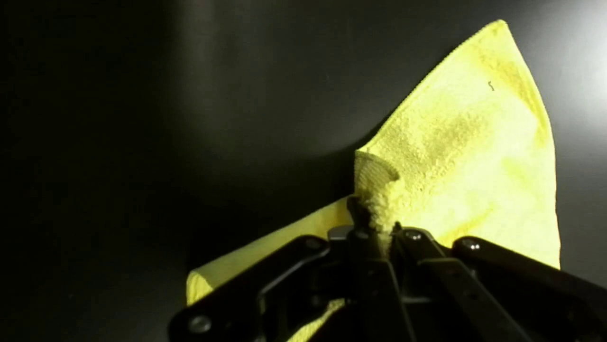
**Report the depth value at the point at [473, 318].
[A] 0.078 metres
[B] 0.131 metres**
[A]

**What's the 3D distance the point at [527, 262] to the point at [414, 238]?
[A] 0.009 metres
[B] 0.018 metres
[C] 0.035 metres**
[C]

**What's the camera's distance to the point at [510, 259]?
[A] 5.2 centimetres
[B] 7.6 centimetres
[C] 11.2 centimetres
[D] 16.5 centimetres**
[C]

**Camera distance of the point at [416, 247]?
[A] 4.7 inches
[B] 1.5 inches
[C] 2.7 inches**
[A]

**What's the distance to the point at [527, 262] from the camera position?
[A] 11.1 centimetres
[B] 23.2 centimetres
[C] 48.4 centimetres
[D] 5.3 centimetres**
[A]

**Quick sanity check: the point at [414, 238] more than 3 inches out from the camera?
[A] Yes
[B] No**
[A]

